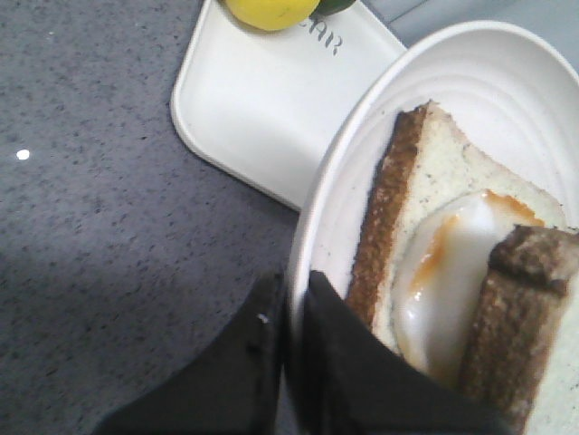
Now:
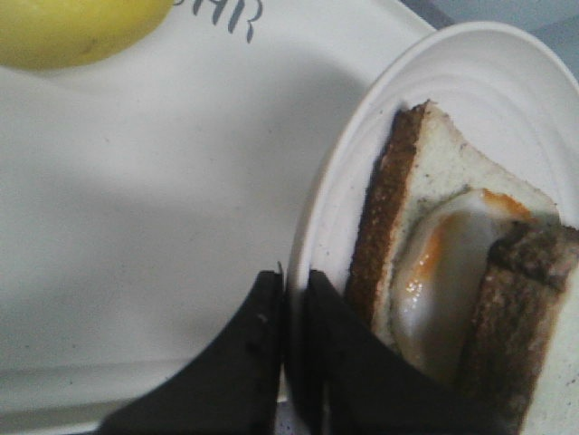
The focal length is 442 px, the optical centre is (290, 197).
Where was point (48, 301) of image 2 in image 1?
[240, 129]
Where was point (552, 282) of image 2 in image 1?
moved
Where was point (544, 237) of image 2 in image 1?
moved
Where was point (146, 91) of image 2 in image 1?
[284, 56]
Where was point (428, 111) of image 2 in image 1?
moved
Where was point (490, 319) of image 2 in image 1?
moved
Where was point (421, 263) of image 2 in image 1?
moved
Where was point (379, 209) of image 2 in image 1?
moved
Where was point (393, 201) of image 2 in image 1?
moved
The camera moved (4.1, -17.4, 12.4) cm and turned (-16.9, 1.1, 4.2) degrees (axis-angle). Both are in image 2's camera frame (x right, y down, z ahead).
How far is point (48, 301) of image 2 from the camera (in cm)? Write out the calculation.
Same point in image 1: (240, 129)
Lens distortion: small
Without the rotation = (240, 129) rotated by (16.9, -1.1, -4.2) degrees = (216, -11)
Disparity in y = -11 - 301 = -312 px
Pixels from centre = -11 - 197 = -208 px
Depth = (focal length * move down - pixels from centre * move ahead) / disparity = (442 * (-17.4) - (-208) * 12.4) / (-312) = (-7690.8 - (-2579.2)) / (-312) = -5111.6 / (-312) = 16.4 cm
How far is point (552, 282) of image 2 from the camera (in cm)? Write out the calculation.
Same point in image 1: it moved, so can't triangulate
Depth by eye ≈ 13.3 cm
